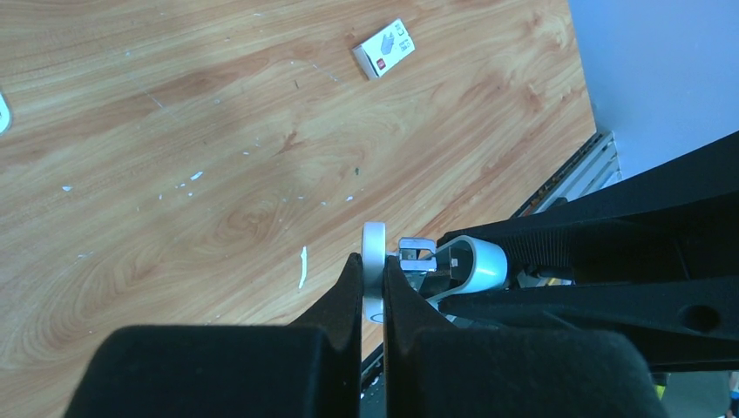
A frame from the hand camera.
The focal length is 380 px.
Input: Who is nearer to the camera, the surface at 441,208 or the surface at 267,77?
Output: The surface at 267,77
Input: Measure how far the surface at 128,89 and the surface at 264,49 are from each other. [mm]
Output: 98 millimetres
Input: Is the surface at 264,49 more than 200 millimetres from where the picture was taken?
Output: Yes
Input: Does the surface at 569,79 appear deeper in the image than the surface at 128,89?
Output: Yes
